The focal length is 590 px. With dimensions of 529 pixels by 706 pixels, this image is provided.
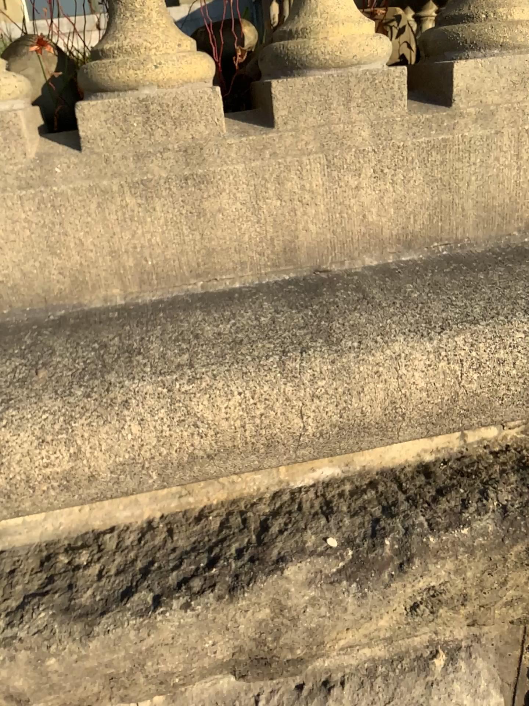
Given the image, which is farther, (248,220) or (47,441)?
(248,220)

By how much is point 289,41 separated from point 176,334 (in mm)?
427

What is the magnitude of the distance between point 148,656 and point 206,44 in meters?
0.93

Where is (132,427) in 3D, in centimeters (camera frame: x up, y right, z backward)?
(-9, -14, -64)

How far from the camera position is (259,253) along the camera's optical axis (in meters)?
0.85

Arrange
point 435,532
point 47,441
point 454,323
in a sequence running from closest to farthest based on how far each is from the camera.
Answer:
point 47,441, point 454,323, point 435,532

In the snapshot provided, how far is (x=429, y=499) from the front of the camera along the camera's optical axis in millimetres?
814

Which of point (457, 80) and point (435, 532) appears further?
point (457, 80)

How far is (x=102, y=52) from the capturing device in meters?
0.79

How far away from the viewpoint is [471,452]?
886 mm

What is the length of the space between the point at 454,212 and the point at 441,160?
0.27 feet

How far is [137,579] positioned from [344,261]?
52 cm

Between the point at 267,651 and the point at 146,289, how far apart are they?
0.53 meters

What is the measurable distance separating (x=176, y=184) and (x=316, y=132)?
0.20 metres

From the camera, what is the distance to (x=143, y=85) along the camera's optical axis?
762 mm

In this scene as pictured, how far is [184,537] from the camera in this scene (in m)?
0.79

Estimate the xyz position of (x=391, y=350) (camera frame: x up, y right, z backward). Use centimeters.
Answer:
(-1, 15, -69)

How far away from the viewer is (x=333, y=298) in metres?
0.79

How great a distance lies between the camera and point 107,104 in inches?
30.1

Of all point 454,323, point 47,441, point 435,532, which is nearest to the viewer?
point 47,441

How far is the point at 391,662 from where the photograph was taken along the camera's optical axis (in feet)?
3.46

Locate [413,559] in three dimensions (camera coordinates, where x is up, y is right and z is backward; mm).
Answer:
(-279, 196, -771)

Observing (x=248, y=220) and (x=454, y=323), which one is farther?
(x=248, y=220)
